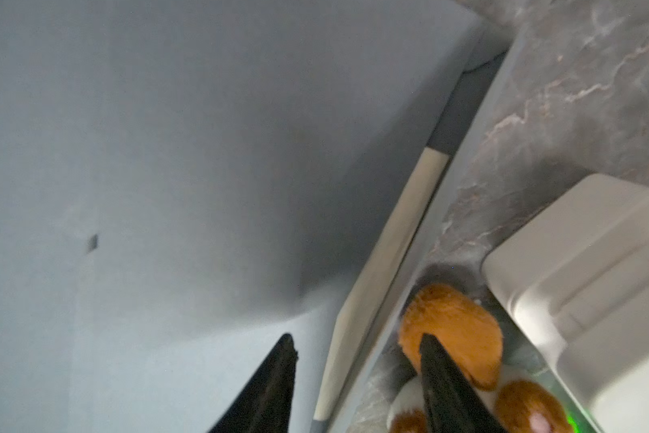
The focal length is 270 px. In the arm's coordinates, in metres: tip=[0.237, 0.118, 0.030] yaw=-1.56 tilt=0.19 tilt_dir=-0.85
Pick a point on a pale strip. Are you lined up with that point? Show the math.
Pale strip: at (388, 250)
Spot straight below the gripper: (358, 308)
Offset right in the image ≈ 0.011 m
Offset up in the image ≈ 0.024 m
Image right, in the arm's axes = (cos(yaw), sin(yaw)) = (cos(-1.56), sin(-1.56)) = (0.011, -1.000)
Image up, in the arm's axes = (-sin(yaw), cos(yaw)) = (1.000, 0.011)
Move = offset right × image right + offset up × image up = 0.011 × (0.011, -1.000) + 0.024 × (1.000, 0.011) = (0.024, -0.011) m
Goal = tip + move = (0.237, 0.118) + (0.024, -0.011) = (0.261, 0.107) m
Length of the move = √(0.024² + (-0.011)²) = 0.026 m
Lined up (within 0.02 m)? 0.026 ≥ 0.02, so no
